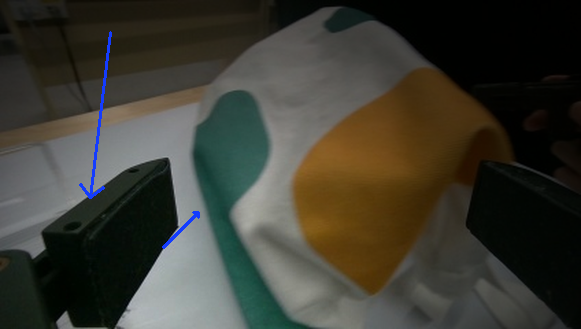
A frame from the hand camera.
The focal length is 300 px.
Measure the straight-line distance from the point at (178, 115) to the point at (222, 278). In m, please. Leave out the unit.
0.3
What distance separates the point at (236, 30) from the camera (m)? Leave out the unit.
1.7
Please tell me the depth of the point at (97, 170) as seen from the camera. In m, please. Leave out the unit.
0.3
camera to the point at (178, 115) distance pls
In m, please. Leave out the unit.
0.4
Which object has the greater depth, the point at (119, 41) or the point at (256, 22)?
point at (256, 22)
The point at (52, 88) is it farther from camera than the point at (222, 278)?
yes
